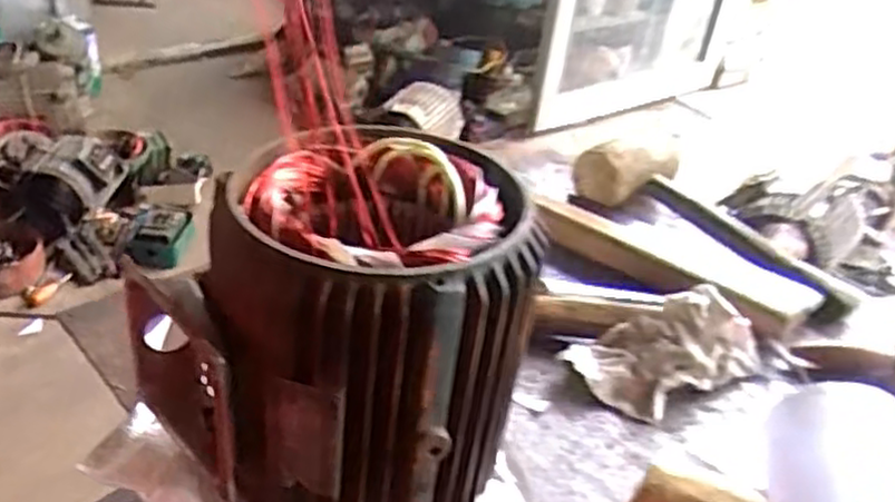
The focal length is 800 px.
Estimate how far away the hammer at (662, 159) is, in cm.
76.2
